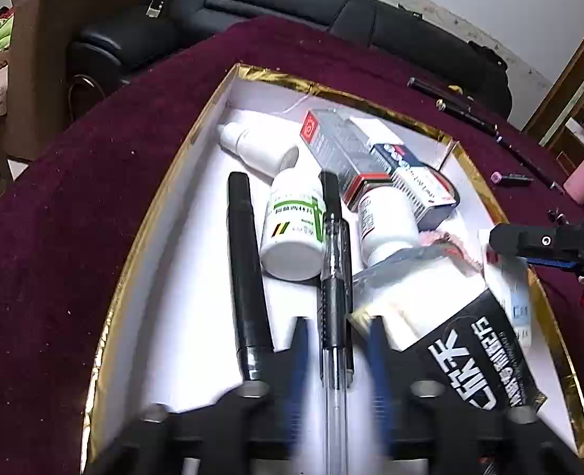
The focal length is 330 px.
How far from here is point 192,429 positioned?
6.3 cm

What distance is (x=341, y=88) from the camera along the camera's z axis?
38.5 centimetres

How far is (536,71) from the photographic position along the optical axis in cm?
132.5

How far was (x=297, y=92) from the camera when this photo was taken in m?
0.258

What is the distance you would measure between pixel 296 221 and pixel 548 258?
0.426 ft

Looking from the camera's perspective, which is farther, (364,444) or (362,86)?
(362,86)

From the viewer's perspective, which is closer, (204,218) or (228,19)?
(204,218)

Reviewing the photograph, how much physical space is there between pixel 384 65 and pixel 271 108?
1.358ft

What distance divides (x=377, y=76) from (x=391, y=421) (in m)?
0.534

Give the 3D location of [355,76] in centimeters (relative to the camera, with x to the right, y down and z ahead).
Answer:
(8.8, -24.3, 43.9)

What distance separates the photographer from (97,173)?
0.164 m

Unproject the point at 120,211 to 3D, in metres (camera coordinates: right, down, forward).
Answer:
(-0.090, -0.014, 0.153)

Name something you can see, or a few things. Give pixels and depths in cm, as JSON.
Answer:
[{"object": "black marker", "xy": [247, 269], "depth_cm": 14.6}, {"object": "white green-label bottle", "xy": [294, 226], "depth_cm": 15.0}, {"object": "white gold-rimmed tray", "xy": [165, 184], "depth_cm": 12.5}, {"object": "black sofa", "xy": [281, 5], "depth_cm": 116.6}, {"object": "black packet", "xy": [482, 353], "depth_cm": 10.5}]

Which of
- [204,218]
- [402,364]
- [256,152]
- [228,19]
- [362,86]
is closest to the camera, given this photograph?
[402,364]

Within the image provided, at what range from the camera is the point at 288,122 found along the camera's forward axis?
274 millimetres

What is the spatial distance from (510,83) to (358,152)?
75.87 inches

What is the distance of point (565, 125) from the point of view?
1106mm

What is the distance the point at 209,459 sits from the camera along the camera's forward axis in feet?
0.171
